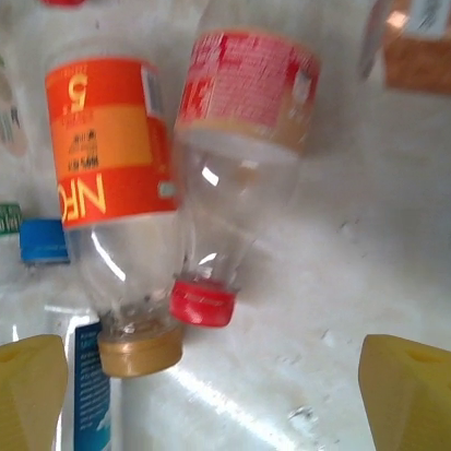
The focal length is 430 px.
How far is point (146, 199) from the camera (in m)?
0.197
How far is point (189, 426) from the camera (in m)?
0.225
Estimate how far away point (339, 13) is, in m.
0.232
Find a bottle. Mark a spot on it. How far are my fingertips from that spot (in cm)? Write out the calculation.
Where the fingertips would meet: pixel (213, 355), depth ~ 9.3 cm
Bottle: pixel (248, 101), depth ~ 17.6 cm
Forward = object depth - fingertip depth = 17.6 - 9.3 = 8.3 cm
Right of the fingertips ~ 1.5 cm
Down from the fingertips ~ -7.3 cm
Straight-line distance = sqrt(forward**2 + right**2 + down**2) = sqrt(8.3**2 + 1.5**2 + (-7.3)**2) = 11.2 cm
